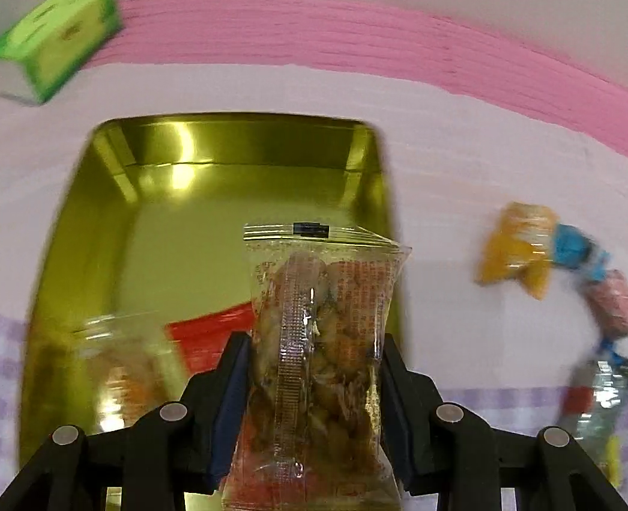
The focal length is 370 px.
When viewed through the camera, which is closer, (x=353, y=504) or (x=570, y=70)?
(x=353, y=504)

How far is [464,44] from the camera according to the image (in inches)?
13.15

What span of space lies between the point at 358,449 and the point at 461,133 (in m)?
0.256

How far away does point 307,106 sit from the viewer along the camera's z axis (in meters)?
0.269

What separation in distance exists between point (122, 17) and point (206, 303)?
0.378 metres

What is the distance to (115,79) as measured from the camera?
0.912ft

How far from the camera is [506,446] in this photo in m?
0.068

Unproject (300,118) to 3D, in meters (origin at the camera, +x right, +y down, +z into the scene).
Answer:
(-0.008, -0.084, 0.216)

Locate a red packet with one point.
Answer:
(212, 335)

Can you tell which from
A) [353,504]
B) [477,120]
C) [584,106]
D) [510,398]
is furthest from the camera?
[584,106]

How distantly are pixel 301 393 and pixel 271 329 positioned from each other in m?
0.021

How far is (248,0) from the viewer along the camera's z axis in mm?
344

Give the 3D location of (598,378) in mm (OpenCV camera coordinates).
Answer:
(182, 80, 176)

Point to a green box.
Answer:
[62,40]

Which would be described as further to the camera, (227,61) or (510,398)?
(227,61)

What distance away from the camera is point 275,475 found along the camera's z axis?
0.306ft

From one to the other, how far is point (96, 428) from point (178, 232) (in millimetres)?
124

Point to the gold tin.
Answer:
(200, 157)

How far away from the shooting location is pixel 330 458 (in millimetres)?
95

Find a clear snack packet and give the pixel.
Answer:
(317, 368)

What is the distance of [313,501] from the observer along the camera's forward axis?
0.090m
